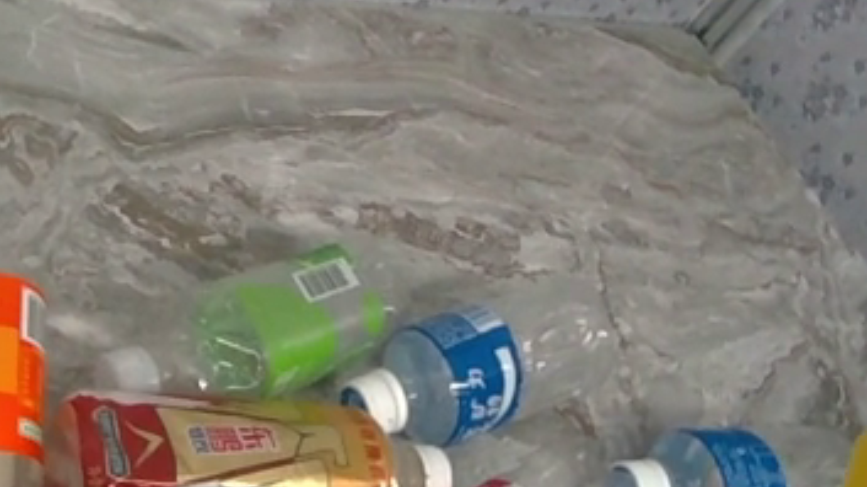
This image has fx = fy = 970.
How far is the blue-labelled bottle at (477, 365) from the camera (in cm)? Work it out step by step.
Real size ≈ 6.3 cm
Edge pixels: (456, 308), (501, 425)
Size in pixels = √((501 − 456)² + (425 − 308)²) = 125 px
Distance = focal length × real size / size in pixels = 970 × 6.3 / 125 = 48.9 cm
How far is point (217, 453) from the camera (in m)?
0.381
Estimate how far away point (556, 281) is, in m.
0.636
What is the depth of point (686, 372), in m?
0.629
